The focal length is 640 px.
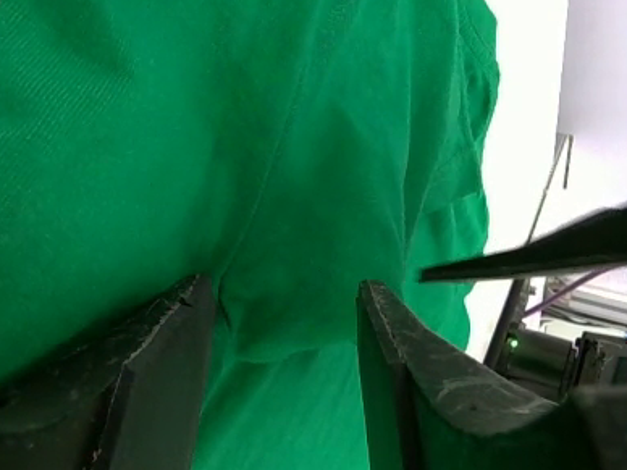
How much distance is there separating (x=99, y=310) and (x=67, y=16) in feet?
0.175

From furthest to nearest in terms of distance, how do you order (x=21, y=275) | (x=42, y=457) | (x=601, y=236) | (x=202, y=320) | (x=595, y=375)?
(x=595, y=375)
(x=601, y=236)
(x=202, y=320)
(x=21, y=275)
(x=42, y=457)

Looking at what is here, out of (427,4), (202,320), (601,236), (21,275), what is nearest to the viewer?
(21,275)

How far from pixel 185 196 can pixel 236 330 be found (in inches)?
1.80

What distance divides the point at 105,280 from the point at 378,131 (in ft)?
0.354

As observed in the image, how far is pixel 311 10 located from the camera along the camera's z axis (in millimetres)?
153

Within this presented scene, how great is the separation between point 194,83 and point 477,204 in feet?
0.835

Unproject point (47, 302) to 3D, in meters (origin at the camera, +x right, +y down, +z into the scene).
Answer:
(-0.045, 0.012, 0.107)

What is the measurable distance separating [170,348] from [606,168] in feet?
2.535

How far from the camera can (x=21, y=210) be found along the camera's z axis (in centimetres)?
9.8

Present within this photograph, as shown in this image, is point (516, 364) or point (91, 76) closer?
point (91, 76)

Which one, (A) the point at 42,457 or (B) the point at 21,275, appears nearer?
(A) the point at 42,457

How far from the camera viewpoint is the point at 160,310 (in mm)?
119

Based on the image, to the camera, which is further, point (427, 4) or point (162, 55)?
point (427, 4)

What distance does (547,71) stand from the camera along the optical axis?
21.21 inches

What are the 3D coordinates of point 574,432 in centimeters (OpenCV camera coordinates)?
(1.6, 1.2, 4.0)

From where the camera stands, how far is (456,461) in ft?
0.200

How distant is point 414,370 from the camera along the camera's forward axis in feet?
0.297

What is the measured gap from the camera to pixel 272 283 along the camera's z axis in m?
0.166

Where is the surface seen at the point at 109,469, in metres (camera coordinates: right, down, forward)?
(-0.028, 0.032, 0.086)

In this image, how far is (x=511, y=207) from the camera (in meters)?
0.523

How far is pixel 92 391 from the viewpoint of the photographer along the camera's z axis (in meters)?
0.083

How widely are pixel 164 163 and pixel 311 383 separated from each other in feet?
0.400
